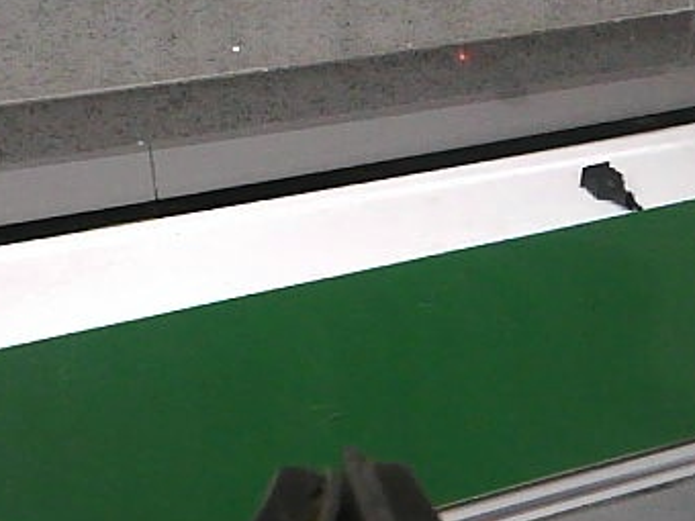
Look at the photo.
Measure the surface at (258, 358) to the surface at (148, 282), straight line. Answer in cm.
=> 17.6 cm
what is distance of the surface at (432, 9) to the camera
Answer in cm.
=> 68.3 cm
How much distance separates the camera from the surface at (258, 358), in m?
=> 0.446 m
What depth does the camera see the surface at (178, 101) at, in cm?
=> 60.9 cm
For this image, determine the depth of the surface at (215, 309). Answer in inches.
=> 18.6 in
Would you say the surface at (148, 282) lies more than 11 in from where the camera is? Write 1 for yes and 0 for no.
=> 1
